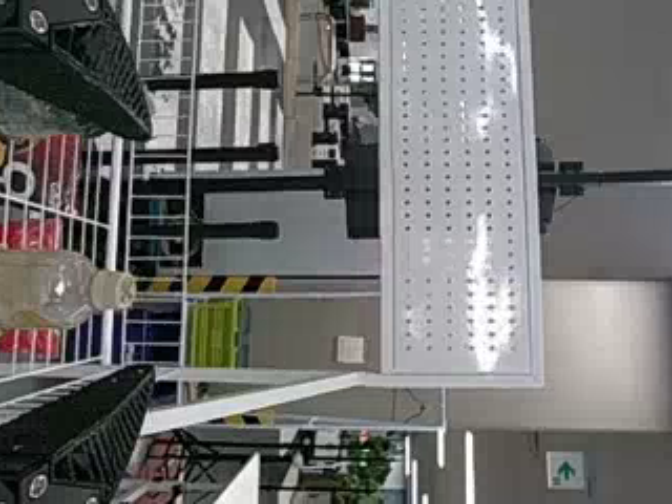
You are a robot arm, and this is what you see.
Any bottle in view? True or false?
true
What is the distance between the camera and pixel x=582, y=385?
about 81.1 in
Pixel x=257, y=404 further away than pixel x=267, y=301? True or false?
false
